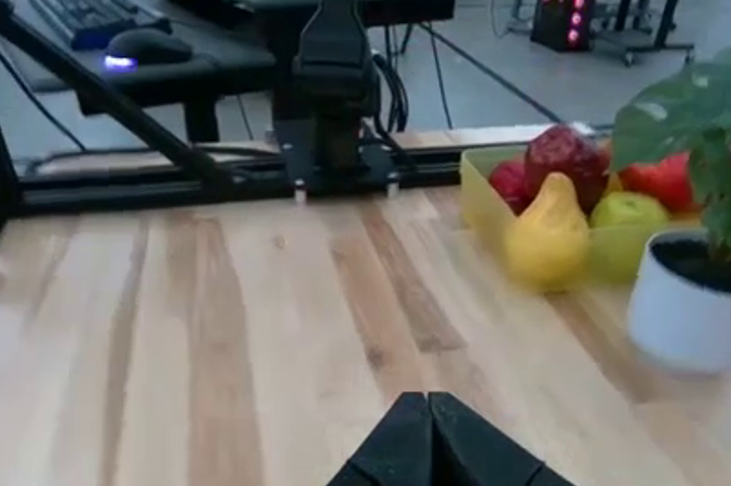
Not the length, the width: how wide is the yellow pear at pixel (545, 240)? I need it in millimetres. About 69 millimetres
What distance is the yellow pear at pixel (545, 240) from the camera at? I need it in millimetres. About 505 millimetres
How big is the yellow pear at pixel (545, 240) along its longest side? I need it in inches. About 3.8 inches
